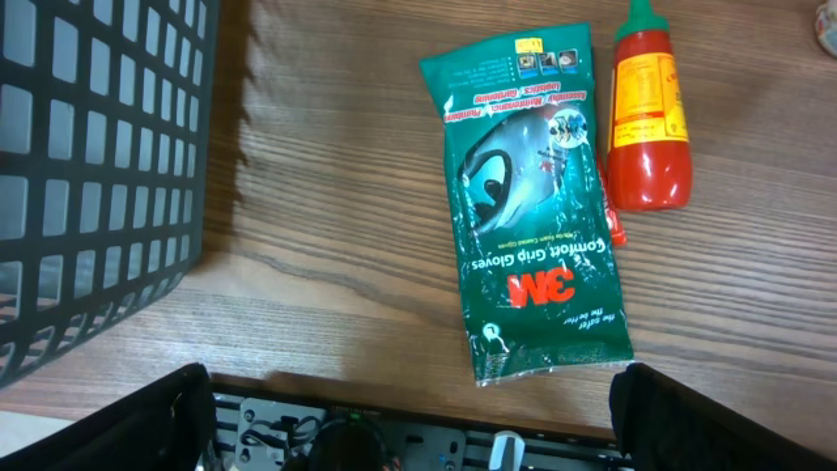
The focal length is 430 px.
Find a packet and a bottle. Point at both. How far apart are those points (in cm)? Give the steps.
Packet: pixel (510, 85), depth ≈ 34.0 cm
Bottle: pixel (649, 156), depth ≈ 32.4 cm
Offset across the image ≈ 11.9 cm
Depth offset = 34.0 − 32.4 = 1.6 cm
Distance = √(offset across the image² + depth offset²) = √(11.9² + 1.6²) = 12.0 cm
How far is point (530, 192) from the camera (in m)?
0.357
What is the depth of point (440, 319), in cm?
38.9
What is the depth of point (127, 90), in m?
0.243
